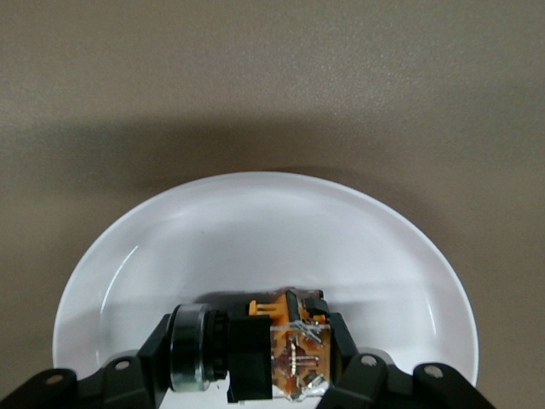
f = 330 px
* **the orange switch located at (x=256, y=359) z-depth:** 5.0 inches.
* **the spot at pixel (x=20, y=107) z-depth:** 5.3 inches.
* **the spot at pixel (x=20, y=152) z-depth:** 5.5 inches.
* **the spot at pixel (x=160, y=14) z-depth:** 5.0 inches.
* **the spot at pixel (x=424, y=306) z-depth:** 5.9 inches.
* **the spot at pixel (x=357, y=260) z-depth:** 5.7 inches.
